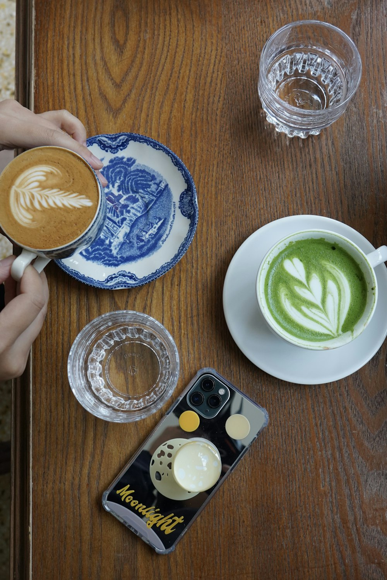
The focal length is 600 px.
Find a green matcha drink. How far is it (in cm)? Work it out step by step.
Position in the image: (315, 289)
Edges: (282, 250), (351, 331)
Apparent span = √((351 - 282)² + (331 - 250)²) = 106 px
Actual span ≈ 8.6 cm
Depth = focal length × actual span / apparent span = 600 × 8.6 / 106 = 48.7 cm
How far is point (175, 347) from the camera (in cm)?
51.0
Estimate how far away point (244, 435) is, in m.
0.501
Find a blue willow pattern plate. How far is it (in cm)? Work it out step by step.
Position in the image: (137, 214)
Edges: (120, 287), (155, 141)
Apparent span = √((155 - 120)² + (287 - 141)²) = 150 px
Actual span ≈ 12.9 cm
Depth = focal length × actual span / apparent span = 600 × 12.9 / 150 = 51.6 cm
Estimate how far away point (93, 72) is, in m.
0.533
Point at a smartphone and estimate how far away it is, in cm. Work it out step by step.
Position in the image: (166, 455)
Edges: (132, 530), (238, 389)
Apparent span = √((238 - 132)² + (530 - 389)²) = 176 px
Actual span ≈ 14.7 cm
Depth = focal length × actual span / apparent span = 600 × 14.7 / 176 = 50.1 cm
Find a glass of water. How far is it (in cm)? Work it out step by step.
Position in the image: (307, 77)
Edges: (287, 134), (326, 24)
Apparent span = √((326 - 287)² + (134 - 24)²) = 117 px
Actual span ≈ 10.4 cm
Depth = focal length × actual span / apparent span = 600 × 10.4 / 117 = 53.3 cm
